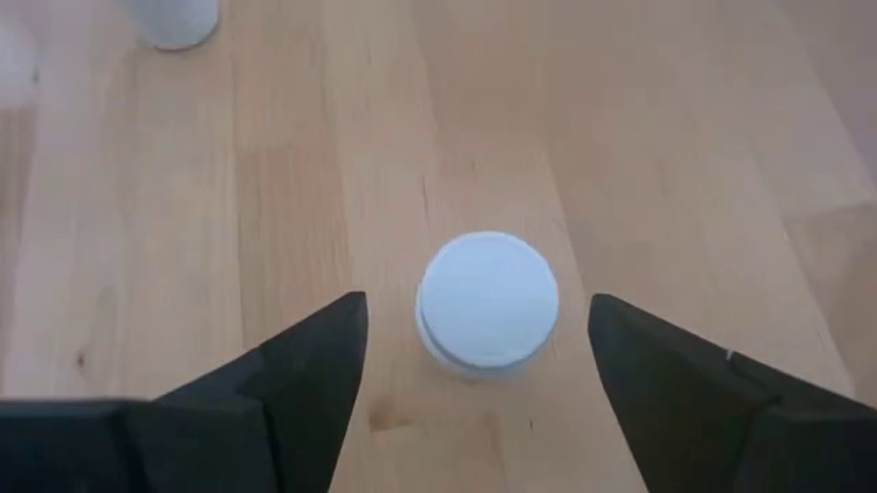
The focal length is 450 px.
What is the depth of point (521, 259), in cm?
10.8
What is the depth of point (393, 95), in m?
0.212
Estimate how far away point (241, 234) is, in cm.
19.2
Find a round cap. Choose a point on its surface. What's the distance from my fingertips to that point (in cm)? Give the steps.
Where the fingertips would meet: at (480, 321), depth ≈ 10.9 cm
Round cap: at (487, 297), depth ≈ 10.6 cm
Forward = object depth - fingertip depth = 10.6 - 10.9 = -0.3 cm
Right of the fingertips ≈ 0.1 cm
Down from the fingertips ≈ -0.6 cm
Distance = √(forward² + right² + down²) = √((-0.3)² + 0.1² + (-0.6)²) = 0.7 cm
